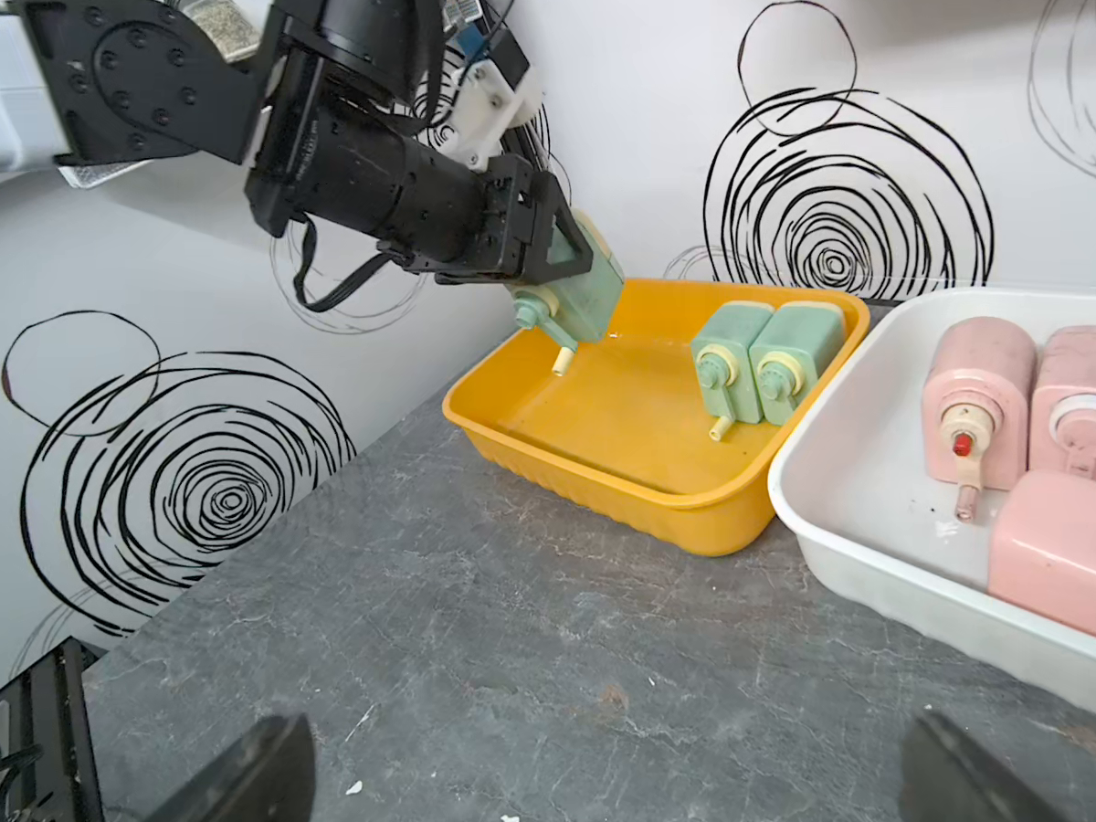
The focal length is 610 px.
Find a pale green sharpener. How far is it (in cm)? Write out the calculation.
Position in the image: (722, 342)
Endpoints: (720, 440), (735, 300)
Apparent size = √((735 − 720)² + (440 − 300)²) = 141 px
True size ≈ 11.1 cm
Depth = focal length × true size / apparent size = 610 × 11.1 / 141 = 48.0 cm
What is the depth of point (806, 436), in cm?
39.0
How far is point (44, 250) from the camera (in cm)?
57.2
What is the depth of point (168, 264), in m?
0.639
